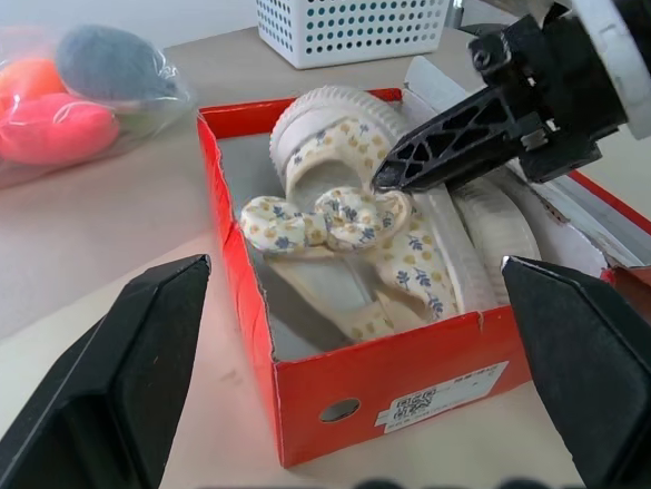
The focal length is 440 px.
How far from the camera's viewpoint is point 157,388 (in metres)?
0.071

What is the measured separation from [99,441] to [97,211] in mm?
275

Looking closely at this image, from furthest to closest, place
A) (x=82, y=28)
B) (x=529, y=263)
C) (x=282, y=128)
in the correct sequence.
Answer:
1. (x=82, y=28)
2. (x=282, y=128)
3. (x=529, y=263)

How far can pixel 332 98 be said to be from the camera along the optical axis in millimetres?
231

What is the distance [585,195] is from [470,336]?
0.111 meters

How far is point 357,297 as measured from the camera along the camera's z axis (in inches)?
7.48

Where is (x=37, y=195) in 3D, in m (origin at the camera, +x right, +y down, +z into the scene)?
(-0.206, -0.035, 0.307)

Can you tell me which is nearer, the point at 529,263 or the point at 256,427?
the point at 529,263

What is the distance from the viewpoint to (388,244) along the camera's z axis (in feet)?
0.629

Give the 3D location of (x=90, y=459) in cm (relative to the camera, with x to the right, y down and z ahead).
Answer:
(-3.3, 3.0, 6.0)

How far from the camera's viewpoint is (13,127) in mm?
274

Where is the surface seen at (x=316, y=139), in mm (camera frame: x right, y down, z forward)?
(-5, -54, 225)

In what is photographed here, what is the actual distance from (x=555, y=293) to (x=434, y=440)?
138mm

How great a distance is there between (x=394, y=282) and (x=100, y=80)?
264 mm

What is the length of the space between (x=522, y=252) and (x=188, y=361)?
0.155 m

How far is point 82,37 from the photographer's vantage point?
1.041 feet

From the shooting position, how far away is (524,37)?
15.3 cm

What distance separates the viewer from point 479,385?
0.639 feet

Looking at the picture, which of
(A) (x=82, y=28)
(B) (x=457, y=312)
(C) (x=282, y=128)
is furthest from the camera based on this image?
(A) (x=82, y=28)

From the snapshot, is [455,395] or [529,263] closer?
[529,263]

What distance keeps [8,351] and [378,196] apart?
0.201 meters

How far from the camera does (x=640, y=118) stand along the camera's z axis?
141 mm

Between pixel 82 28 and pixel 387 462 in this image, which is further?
pixel 82 28
